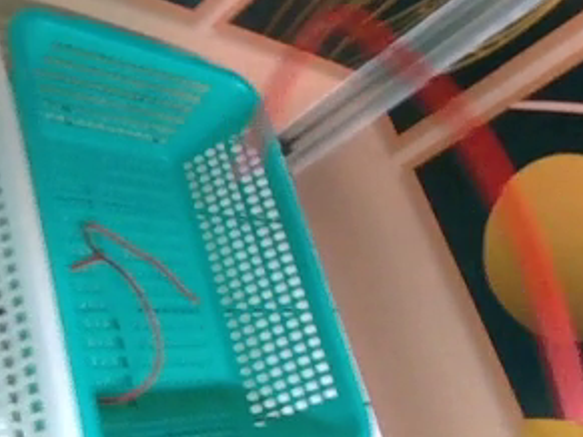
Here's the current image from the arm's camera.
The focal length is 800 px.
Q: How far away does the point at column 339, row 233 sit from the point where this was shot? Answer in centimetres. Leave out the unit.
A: 94.5
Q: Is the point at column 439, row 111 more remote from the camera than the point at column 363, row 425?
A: Yep
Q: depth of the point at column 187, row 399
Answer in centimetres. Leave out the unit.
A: 63.0
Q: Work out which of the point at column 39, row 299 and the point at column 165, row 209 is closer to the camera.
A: point at column 39, row 299
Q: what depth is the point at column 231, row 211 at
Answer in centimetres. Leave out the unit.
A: 71.3
